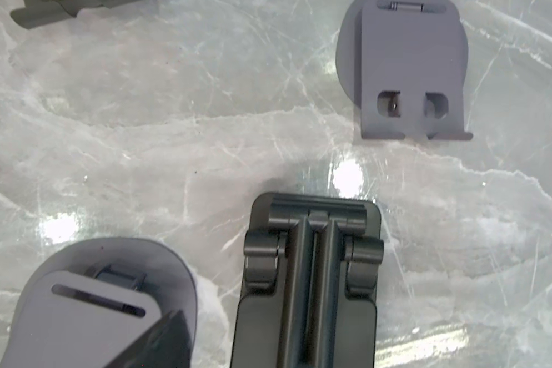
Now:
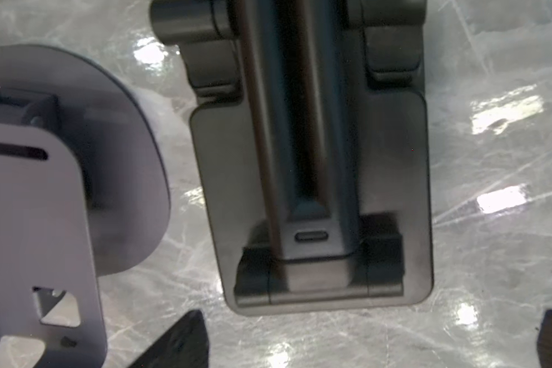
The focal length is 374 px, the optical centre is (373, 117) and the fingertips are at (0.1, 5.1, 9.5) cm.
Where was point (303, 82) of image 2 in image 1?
[315, 288]
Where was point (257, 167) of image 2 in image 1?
[277, 338]
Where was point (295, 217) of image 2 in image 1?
out of view
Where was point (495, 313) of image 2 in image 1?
out of view
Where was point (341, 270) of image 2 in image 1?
out of view
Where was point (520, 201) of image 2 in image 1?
out of view
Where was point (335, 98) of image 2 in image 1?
[330, 300]
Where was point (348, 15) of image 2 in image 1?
[344, 255]
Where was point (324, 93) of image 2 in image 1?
[326, 297]
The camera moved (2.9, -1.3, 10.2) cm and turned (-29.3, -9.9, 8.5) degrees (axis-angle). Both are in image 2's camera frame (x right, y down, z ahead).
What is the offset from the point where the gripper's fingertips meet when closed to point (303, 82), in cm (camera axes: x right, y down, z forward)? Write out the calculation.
In image 1: (315, 288)
Lens distortion: small
Without the rotation = (315, 288) rotated by (29.3, 9.9, -8.5) degrees = (393, 87)
Shift in x = 393 - 303 = 90 px
Pixels from centre = 393 - 373 = 20 px
Depth = (focal length × move right - pixels from centre × move ahead) / shift = (374 × 2.9 - 20 × 10.2) / 90 = (1084.6 - 204) / 90 = 880.6 / 90 = 9.8 cm
Right of the camera = (x - centre x) × depth / focal length = (303 - 373) × 9.8 / 374 = -1.8 cm
Down from the camera = (y - centre y) × depth / focal length = (82 - 117) × 9.8 / 374 = -0.9 cm
From the fingertips = (right, down, depth) - fingertips = (-1.8, -0.9, 9.8) - (0.1, 5.1, 9.5) = (-1.9, -6.0, 0.3) cm
Between the fingers? no
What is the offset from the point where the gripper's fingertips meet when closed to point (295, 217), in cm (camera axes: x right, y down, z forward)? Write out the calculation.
In image 1: out of view, so can't triangulate
Depth by eye ≈ 10.8 cm
Right of the camera ≈ -2.2 cm
Down from the camera ≈ 2.7 cm
From the fingertips = (right, down, depth) - fingertips = (-2.2, 2.7, 10.8) - (0.1, 5.1, 9.5) = (-2.3, -2.4, 1.3) cm
Between the fingers? no
